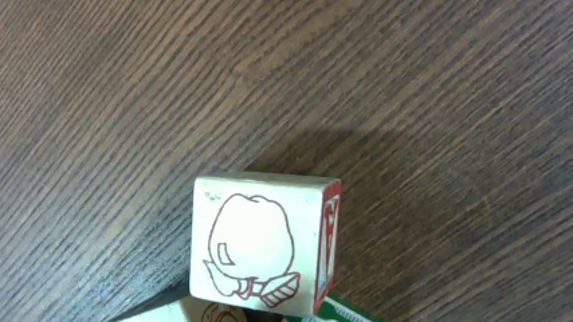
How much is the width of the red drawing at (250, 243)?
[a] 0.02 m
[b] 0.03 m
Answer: [a]
